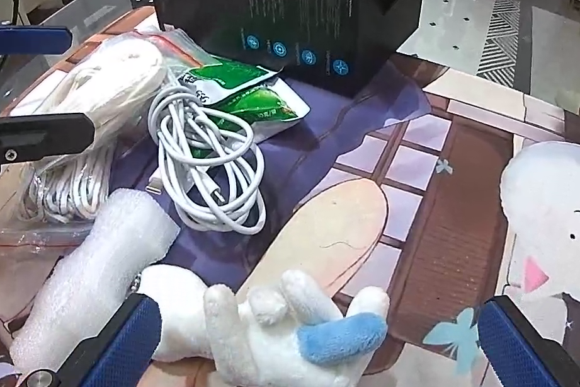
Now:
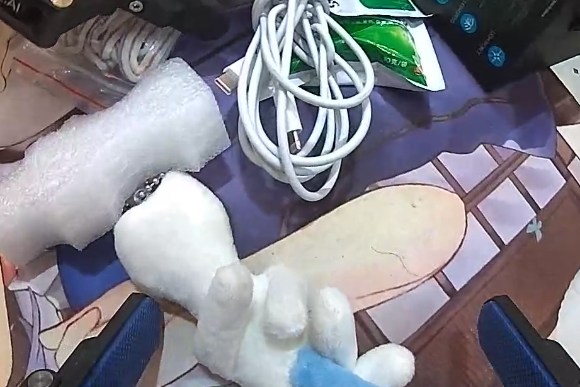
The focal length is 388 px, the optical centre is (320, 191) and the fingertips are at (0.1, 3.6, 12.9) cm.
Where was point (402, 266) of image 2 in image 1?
[349, 247]
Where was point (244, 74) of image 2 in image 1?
[163, 175]
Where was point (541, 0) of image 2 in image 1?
[342, 6]
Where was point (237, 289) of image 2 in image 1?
[221, 298]
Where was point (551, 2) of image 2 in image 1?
[349, 2]
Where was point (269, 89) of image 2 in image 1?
[189, 178]
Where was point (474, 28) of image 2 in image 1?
[315, 58]
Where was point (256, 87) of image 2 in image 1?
[176, 178]
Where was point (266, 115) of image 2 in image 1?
[194, 195]
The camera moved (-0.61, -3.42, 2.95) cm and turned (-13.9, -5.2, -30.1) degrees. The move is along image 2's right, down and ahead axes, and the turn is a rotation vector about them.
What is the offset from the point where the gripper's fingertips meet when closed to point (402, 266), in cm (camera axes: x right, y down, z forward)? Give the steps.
Same point in image 1: (349, 247)
Lens distortion: small
With the camera's turn undone = (349, 247) rotated by (13.9, 5.2, 30.1) degrees = (375, 173)
Parallax in y = 173 - 266 = -93 px
Pixels from centre = 173 - 191 = -18 px
Depth = (focal length · move down - pixels from centre · move ahead) / parallax = (388 · (-3.42) - (-18) · 2.95) / (-93) = (-1326.96 - (-53.1)) / (-93) = -1273.86 / (-93) = 13.7 cm
Right of the camera ≈ 3.0 cm
Down from the camera ≈ 2.8 cm
Offset = (right, down, depth) - fingertips = (3.0, 2.8, 13.7) - (0.1, 3.6, 12.9) = (2.9, -0.8, 0.8) cm
Is that point where the fingertips would close? maybe
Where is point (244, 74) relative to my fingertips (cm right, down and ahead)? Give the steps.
Same point in image 1: (163, 175)
Lens distortion: small
With the camera's turn undone = (163, 175) rotated by (13.9, 5.2, 30.1) degrees = (247, 12)
Parallax in y = 12 - 74 = -62 px
Pixels from centre = 12 - 191 = -179 px
Depth = (focal length · move down - pixels from centre · move ahead) / parallax = (388 · (-3.42) - (-179) · 2.95) / (-62) = (-1326.96 - (-528.05)) / (-62) = -798.91 / (-62) = 12.9 cm
Right of the camera ≈ -2.7 cm
Down from the camera ≈ -4.1 cm
Offset = (right, down, depth) - fingertips = (-2.7, -4.1, 12.9) - (0.1, 3.6, 12.9) = (-2.8, -7.7, 0.0) cm
Is that point where the fingertips would close? no
